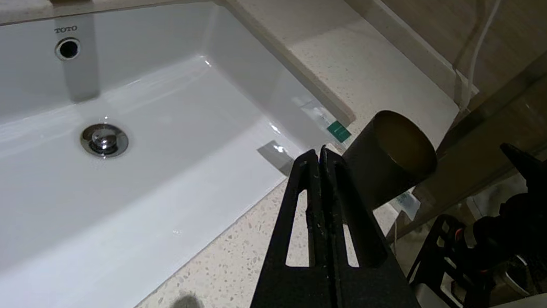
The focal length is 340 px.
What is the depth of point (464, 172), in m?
0.82
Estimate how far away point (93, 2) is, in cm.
39.8
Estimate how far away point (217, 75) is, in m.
0.61
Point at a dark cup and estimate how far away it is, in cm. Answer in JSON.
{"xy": [389, 156], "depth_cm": 29.4}
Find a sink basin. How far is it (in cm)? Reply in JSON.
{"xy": [82, 224], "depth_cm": 39.2}
